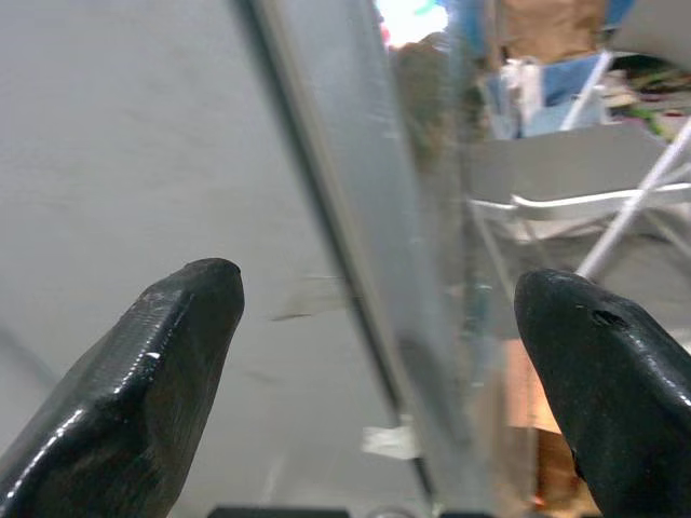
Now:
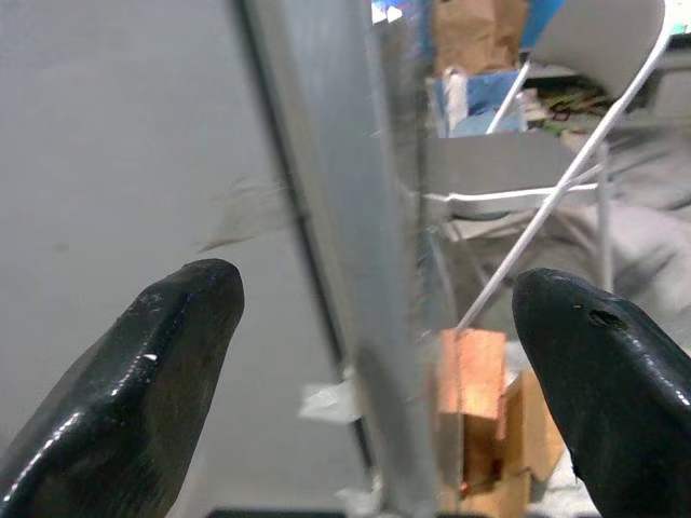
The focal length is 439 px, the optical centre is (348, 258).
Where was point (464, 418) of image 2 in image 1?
[538, 433]
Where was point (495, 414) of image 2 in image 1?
hidden
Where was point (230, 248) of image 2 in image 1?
[296, 320]
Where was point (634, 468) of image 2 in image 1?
on the gripper
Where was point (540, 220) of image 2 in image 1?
[625, 221]
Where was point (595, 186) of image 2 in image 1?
[687, 185]
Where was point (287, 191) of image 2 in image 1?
[342, 280]
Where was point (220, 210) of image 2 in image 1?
[287, 292]
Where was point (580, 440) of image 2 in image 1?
on the gripper
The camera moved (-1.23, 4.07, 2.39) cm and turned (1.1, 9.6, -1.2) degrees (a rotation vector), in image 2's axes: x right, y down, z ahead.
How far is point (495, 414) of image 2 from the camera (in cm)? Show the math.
Match in image 1: hidden, so can't triangulate
Depth by eye ≈ 76.7 cm
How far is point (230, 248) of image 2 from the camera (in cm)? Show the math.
Match in image 1: (296, 320)
Lens distortion: small
Corrected for the turn = (296, 320) rotated by (-1.1, -9.6, 1.2) degrees = (217, 329)
Disparity in y = 329 − 248 = 81 px
Pixels from centre = 329 − 258 = 71 px
Depth = (focal length × move down − pixels from centre × move ahead) ÷ disparity = (439 × 4.07 − 71 × 2.39) ÷ 81 = (1786.73 − 169.69) ÷ 81 = 1617.04 ÷ 81 = 20.0 cm
